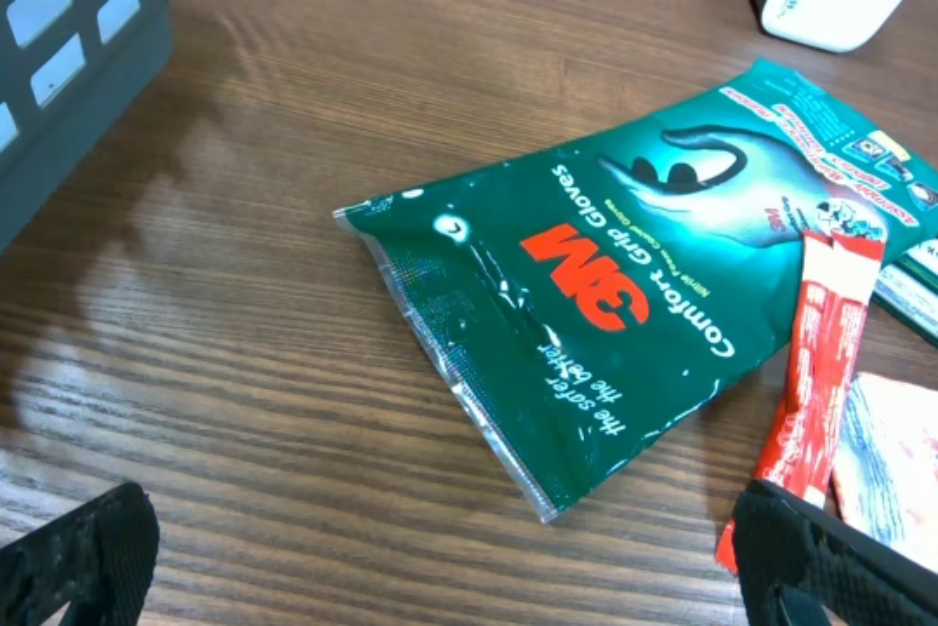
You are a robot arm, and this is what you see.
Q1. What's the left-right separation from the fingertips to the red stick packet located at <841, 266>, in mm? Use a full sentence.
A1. The left-right offset of the red stick packet located at <841, 266> with respect to the end effector is 170 mm to the right.

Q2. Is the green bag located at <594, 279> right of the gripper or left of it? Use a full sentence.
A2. With the gripper as reference, the green bag located at <594, 279> sits to the right.

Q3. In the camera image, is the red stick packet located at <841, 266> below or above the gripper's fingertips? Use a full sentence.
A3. In the camera image, the red stick packet located at <841, 266> is above the gripper's fingertips.

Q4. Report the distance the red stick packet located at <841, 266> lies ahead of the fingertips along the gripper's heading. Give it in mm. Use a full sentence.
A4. In the gripper's forward direction, the gap from the tips to the red stick packet located at <841, 266> measures 155 mm.

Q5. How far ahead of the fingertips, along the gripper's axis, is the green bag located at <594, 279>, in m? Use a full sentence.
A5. The remaining forward travel before the fingers are even with the green bag located at <594, 279> is 0.145 m.

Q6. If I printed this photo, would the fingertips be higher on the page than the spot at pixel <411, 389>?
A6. No.

